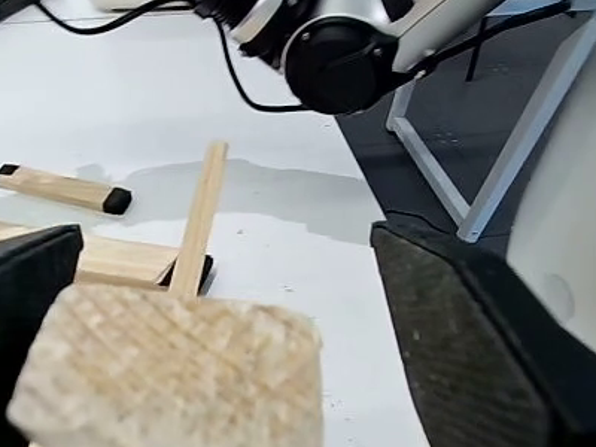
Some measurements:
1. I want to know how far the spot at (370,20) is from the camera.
304 mm from the camera.
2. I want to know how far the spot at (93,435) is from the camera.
66 mm from the camera.
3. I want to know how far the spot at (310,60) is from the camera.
311 mm from the camera.
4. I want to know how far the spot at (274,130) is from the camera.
449 mm from the camera.
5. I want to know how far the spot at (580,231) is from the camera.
243 mm from the camera.
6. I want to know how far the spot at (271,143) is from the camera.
432 mm from the camera.
